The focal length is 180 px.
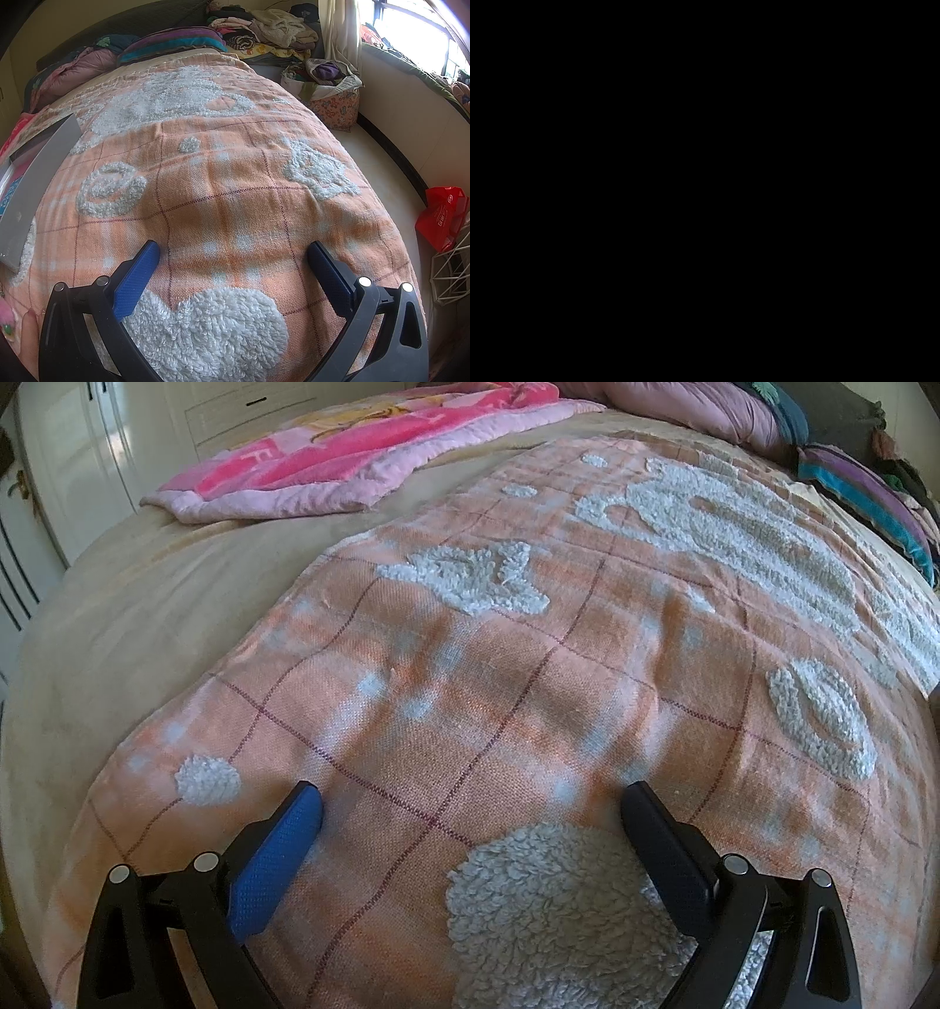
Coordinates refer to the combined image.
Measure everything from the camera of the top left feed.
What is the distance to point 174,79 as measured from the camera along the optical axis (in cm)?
29.9

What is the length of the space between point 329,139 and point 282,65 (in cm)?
139.4

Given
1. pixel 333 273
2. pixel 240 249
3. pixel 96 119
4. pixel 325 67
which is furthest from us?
pixel 325 67

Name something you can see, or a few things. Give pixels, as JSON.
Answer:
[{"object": "red bag", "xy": [441, 217]}]

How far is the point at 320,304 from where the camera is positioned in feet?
0.226

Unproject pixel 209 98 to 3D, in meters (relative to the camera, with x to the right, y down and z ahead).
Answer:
(-0.032, -0.118, 0.203)

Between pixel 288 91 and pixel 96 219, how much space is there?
1.253 meters

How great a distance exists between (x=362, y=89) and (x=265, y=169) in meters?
1.477

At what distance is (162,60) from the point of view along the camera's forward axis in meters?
0.568

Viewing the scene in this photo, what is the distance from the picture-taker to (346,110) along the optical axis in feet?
3.018

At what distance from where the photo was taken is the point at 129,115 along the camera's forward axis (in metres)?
0.197

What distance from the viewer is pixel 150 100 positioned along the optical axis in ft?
0.748

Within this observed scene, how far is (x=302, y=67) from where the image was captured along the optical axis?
97.1 centimetres

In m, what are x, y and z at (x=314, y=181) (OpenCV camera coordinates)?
(0.052, -0.007, 0.109)

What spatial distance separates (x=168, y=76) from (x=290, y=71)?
1056 mm

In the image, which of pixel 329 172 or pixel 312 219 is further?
pixel 329 172

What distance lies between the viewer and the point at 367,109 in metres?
0.978

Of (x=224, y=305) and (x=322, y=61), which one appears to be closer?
(x=224, y=305)
